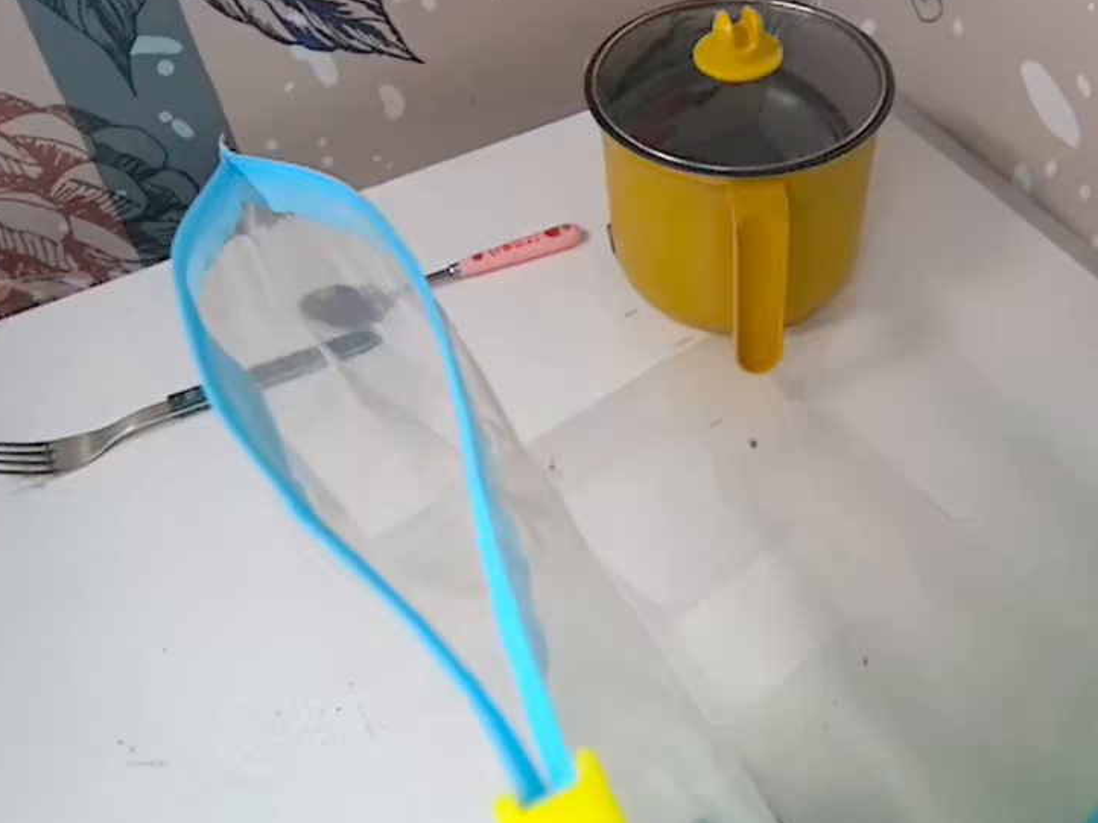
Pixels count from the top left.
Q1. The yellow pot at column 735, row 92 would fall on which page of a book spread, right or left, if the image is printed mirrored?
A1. left

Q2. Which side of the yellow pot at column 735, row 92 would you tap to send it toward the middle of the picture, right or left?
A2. right

